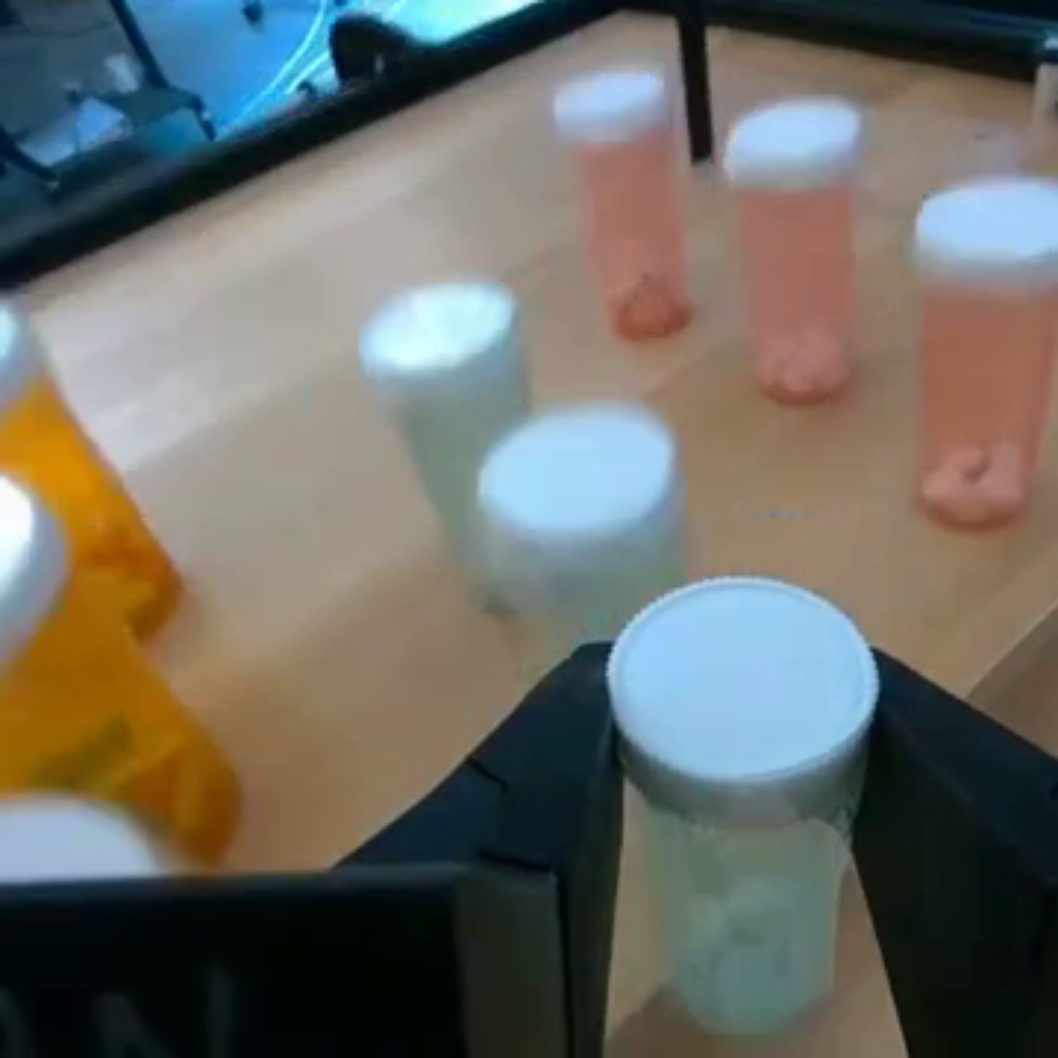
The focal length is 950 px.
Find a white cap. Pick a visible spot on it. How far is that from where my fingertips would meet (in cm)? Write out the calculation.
Where the fingertips would meet: pixel (737, 703), depth ~ 11.0 cm
White cap: pixel (742, 662), depth ~ 9.3 cm
Ahead = object depth - fingertip depth = 9.3 - 11.0 = -1.7 cm
Right of the fingertips ~ -0.1 cm
Down from the fingertips ~ -0.7 cm
Total distance = sqrt(ahead**2 + right**2 + down**2) = sqrt((-1.7)**2 + (-0.1)**2 + (-0.7)**2) = 1.8 cm
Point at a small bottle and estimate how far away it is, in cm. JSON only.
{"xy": [1003, 224], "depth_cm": 15.2}
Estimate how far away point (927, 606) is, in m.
0.18
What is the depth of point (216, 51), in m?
3.43
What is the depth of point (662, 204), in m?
0.23
